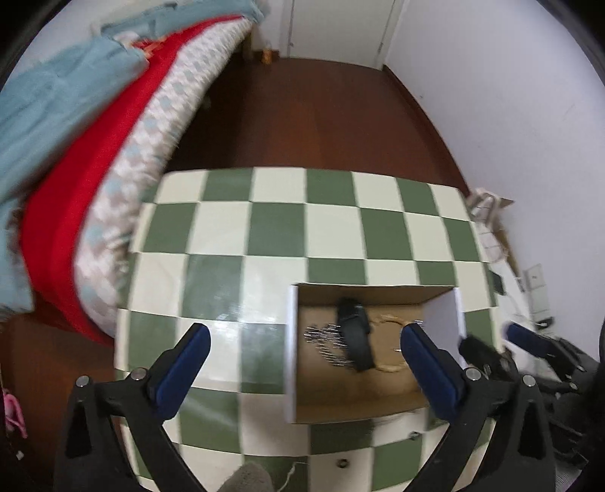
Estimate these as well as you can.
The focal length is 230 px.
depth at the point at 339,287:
20.6 centimetres.
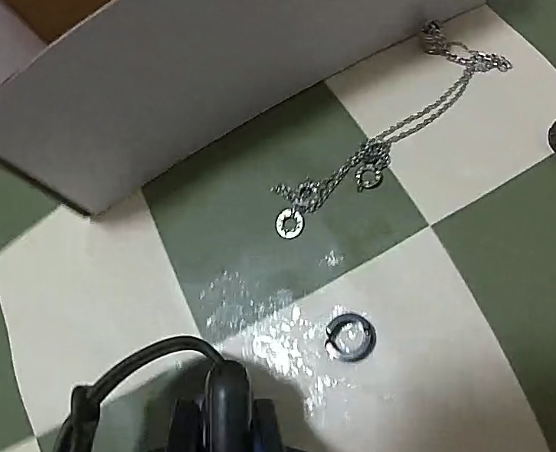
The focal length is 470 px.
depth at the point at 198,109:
15.7 centimetres.
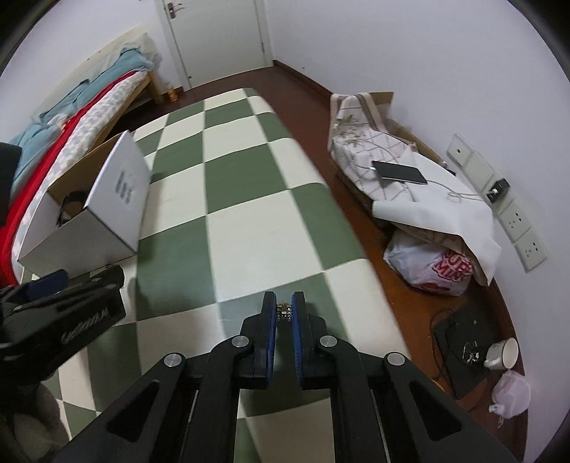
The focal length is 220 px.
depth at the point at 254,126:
25.3 centimetres.
